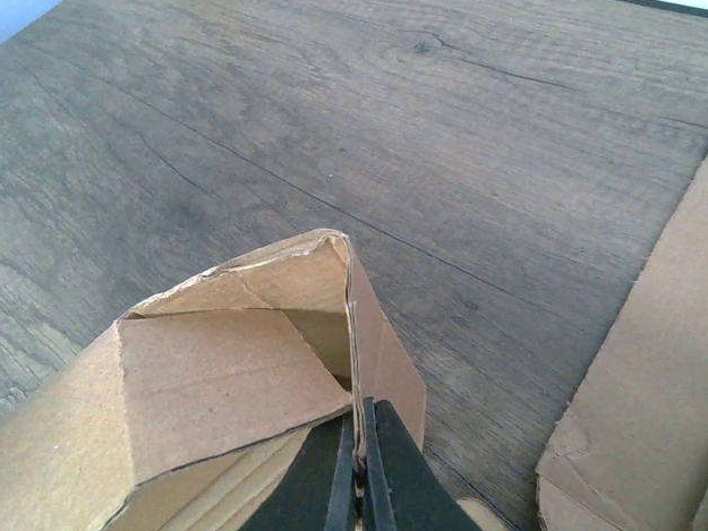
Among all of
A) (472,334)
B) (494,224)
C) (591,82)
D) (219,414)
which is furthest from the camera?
(591,82)

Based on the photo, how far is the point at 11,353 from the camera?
0.792 ft

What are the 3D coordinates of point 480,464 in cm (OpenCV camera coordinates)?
(5.0, 7.8, 17.3)

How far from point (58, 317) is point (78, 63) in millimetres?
253

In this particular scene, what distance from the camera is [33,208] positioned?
0.975 feet

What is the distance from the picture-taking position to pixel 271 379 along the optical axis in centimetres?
8.5

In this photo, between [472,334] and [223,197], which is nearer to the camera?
[472,334]

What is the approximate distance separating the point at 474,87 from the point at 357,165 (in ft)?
0.296

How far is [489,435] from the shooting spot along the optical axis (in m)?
0.177

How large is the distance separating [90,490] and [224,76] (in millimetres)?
320

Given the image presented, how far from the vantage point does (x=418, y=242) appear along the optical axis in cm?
22.7

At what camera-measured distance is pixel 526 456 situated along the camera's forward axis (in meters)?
0.171

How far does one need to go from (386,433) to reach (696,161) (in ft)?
0.767

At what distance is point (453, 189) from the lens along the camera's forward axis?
23.9 cm

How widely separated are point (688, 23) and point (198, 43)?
343 millimetres

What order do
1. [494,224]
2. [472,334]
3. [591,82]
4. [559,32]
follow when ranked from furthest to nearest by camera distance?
[559,32]
[591,82]
[494,224]
[472,334]

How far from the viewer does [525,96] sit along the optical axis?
0.861 ft

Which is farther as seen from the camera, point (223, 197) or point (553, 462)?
point (223, 197)

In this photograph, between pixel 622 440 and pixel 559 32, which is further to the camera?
pixel 559 32

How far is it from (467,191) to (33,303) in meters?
0.258

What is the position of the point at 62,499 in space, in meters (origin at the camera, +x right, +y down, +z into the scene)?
(-0.048, 0.039, 0.072)

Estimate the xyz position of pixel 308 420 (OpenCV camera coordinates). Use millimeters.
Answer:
(-8, 27, 77)

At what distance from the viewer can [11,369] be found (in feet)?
0.776
